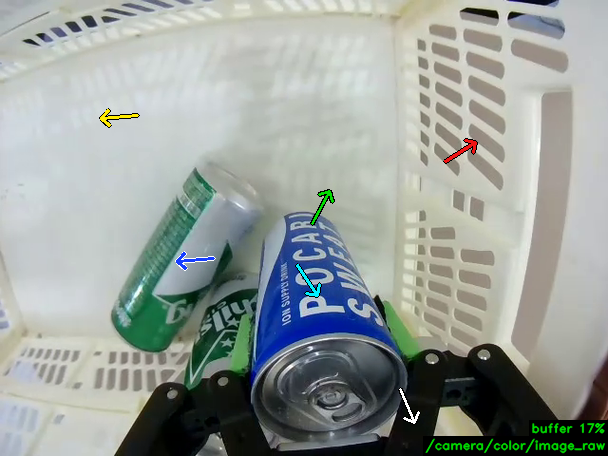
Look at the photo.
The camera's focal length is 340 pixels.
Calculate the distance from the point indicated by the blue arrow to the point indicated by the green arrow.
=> 11.4 centimeters
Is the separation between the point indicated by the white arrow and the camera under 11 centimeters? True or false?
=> true
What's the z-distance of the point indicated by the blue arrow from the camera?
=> 19.8 centimeters
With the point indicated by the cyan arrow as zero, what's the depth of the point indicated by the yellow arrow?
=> 9.4 centimeters
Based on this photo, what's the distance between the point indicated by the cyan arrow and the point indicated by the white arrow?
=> 5.5 centimeters
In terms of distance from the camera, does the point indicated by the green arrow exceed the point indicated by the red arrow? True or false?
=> true
